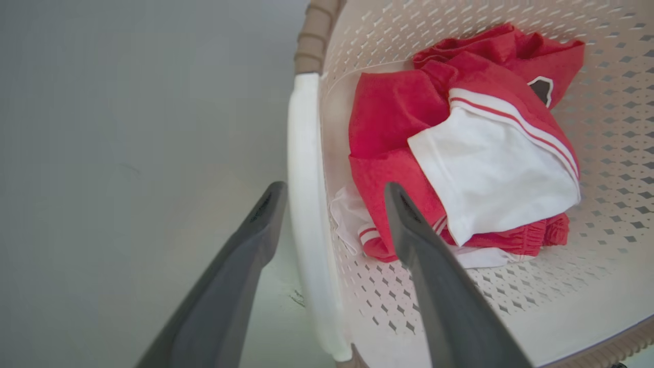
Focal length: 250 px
further back: the floor @ (128,154) or the clothes @ (460,154) = The floor.
camera-nearest of the basket @ (603,154) and pixel (469,159) = Pixel (469,159).
camera range gap pixel (133,350) over pixel (560,86) = 33 mm.
closer: pixel (591,114) or pixel (426,20) = Pixel (426,20).
